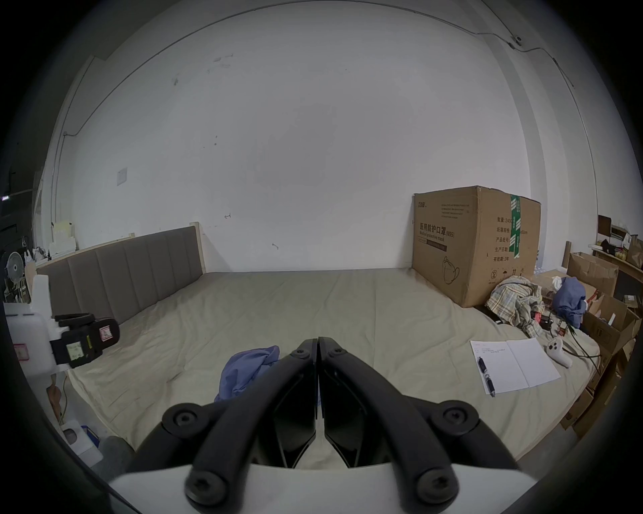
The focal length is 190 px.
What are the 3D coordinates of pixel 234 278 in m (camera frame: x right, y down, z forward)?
(-0.553, 0.131, 1.128)

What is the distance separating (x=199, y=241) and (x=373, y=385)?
149.8 centimetres

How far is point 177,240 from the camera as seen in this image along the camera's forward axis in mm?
973

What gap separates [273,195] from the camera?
1.166m

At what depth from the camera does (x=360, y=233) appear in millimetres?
1201

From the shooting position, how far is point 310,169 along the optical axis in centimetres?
111.5

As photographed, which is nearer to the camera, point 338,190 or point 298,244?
point 338,190

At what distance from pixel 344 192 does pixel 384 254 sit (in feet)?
1.584

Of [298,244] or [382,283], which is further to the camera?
[298,244]

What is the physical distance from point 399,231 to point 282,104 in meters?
1.173

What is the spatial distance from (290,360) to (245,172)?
1316 mm

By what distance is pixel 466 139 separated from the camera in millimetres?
949

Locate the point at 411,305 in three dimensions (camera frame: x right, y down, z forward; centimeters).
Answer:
(37.1, 19.7, 71.6)

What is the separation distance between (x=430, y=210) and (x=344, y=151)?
0.633 m

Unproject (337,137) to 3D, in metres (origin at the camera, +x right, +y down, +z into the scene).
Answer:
(0.098, -0.761, 1.054)

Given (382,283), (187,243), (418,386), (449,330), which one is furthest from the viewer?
(187,243)

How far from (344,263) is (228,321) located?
814 millimetres

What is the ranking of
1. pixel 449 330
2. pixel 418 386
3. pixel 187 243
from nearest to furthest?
pixel 418 386, pixel 449 330, pixel 187 243

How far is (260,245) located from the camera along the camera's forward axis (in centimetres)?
124.6

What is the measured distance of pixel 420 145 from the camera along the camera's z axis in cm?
102.0

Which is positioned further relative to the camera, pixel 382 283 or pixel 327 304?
pixel 382 283

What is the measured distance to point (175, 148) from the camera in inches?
42.58

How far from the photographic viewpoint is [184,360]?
406mm
